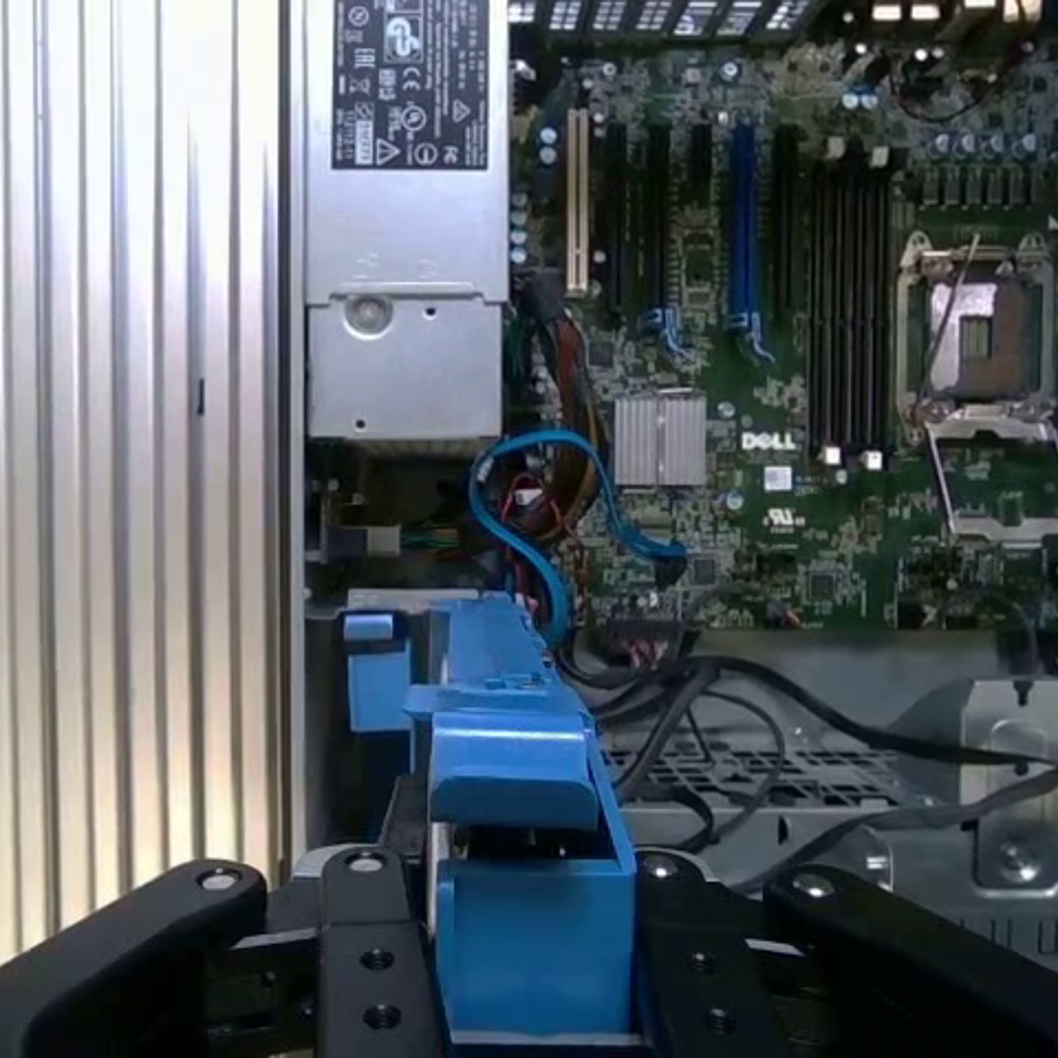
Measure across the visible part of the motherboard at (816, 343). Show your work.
True size ≈ 28.1 cm
Opposite edges: (816, 45), (816, 627)
Apparent size = 627 − 45 = 582 px
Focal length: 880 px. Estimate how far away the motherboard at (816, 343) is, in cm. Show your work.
Distance = focal length × true size ÷ apparent size = 880 × 28.1 ÷ 582 = 42.5 cm
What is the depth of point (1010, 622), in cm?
42.6
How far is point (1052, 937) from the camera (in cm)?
34.9
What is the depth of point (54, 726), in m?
0.445
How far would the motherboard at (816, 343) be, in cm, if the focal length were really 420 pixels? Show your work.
Distance = focal length × true size ÷ apparent size = 420 × 28.1 ÷ 582 = 20.3 cm
